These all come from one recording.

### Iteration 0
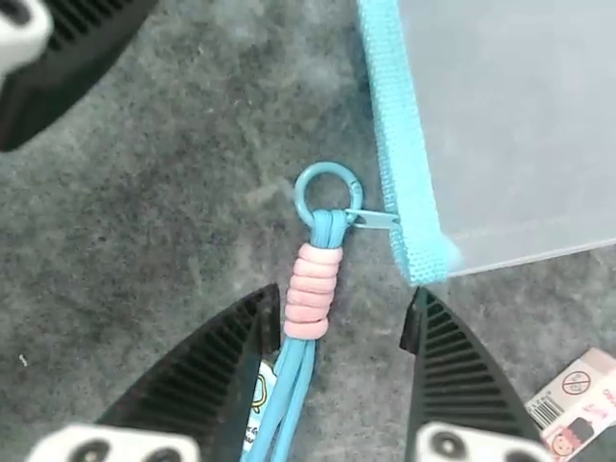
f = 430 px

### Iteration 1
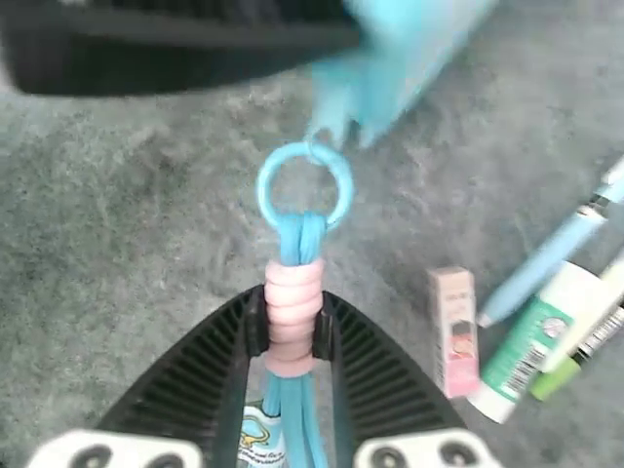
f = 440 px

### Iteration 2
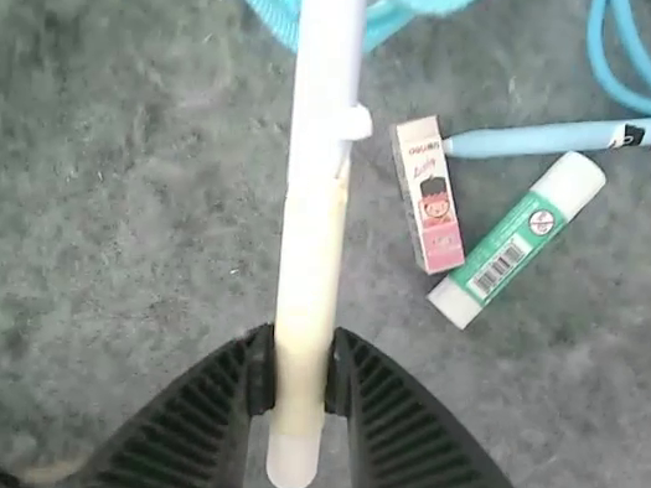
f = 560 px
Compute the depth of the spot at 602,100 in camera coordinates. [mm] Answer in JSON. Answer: {"answer_mm": 233}
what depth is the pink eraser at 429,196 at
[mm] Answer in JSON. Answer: {"answer_mm": 215}
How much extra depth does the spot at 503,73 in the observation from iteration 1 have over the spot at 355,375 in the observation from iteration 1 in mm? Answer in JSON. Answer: {"answer_mm": 112}
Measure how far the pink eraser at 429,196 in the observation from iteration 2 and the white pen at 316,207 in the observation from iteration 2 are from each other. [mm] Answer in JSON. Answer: {"answer_mm": 111}
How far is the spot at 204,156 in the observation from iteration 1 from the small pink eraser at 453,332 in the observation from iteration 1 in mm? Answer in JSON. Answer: {"answer_mm": 138}
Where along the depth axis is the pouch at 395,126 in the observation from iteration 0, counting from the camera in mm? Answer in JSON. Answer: {"answer_mm": 151}
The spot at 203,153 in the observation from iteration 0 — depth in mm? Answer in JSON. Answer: {"answer_mm": 159}
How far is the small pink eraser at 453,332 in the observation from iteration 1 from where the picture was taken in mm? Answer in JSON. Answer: {"answer_mm": 202}
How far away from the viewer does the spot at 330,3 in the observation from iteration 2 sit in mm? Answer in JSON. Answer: {"answer_mm": 102}
